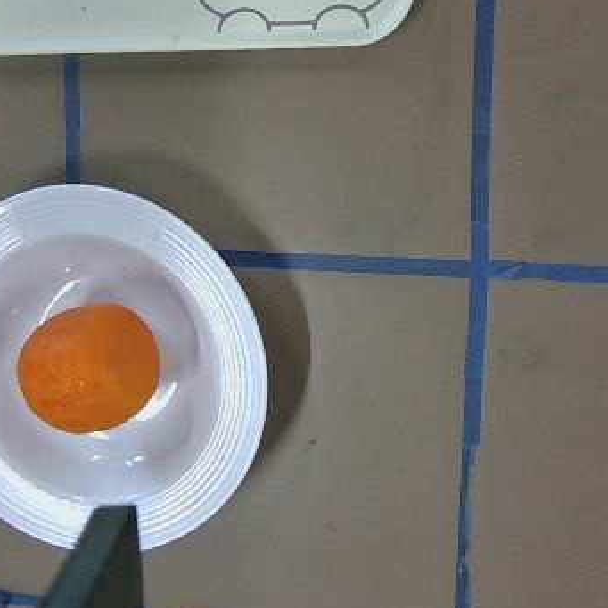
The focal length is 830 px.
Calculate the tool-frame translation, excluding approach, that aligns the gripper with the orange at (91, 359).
Left by 13.8 cm, down by 4.7 cm.
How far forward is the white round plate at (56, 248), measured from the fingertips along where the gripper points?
32.9 cm.
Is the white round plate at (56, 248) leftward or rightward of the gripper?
Left.
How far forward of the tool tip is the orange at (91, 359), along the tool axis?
28.0 cm.
